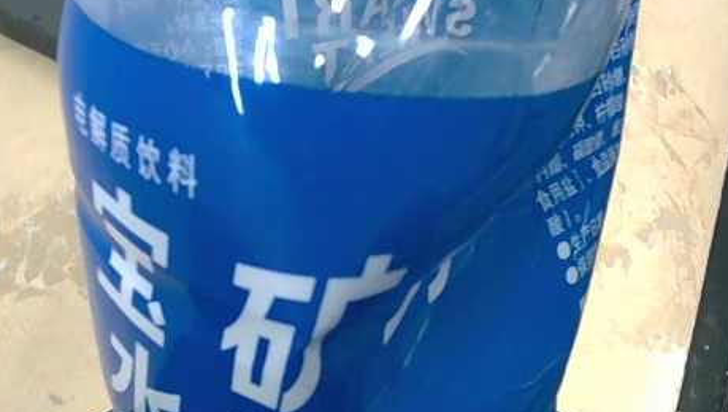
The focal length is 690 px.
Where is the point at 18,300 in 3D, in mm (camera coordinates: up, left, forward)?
(-64, 233, 464)

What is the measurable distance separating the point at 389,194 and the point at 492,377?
2.4 cm

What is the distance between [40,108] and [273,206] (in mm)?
554

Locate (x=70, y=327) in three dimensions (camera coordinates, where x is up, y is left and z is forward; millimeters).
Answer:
(-81, 194, 454)

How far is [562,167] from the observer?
6.5 cm

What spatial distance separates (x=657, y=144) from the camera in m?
0.526

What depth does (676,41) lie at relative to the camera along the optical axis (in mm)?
580

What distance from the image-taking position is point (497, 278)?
63mm

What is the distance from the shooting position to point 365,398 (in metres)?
0.060

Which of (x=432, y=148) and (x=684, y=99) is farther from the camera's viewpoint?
(x=684, y=99)

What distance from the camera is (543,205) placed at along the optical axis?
6.4 cm

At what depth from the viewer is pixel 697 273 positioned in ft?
1.556

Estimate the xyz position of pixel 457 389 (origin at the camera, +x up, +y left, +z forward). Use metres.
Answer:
(-0.017, -0.009, 0.063)

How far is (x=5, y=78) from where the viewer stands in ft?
1.828

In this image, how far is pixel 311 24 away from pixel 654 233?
1.604 feet

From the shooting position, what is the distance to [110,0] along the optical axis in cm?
5.4

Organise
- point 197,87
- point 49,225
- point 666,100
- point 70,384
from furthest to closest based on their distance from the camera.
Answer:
point 666,100 > point 49,225 > point 70,384 > point 197,87

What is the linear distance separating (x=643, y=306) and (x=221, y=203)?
0.462 meters

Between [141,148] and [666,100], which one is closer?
[141,148]

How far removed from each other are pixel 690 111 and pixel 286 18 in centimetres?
56.4

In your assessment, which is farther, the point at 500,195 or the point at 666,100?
the point at 666,100

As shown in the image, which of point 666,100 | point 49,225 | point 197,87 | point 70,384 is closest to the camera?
point 197,87
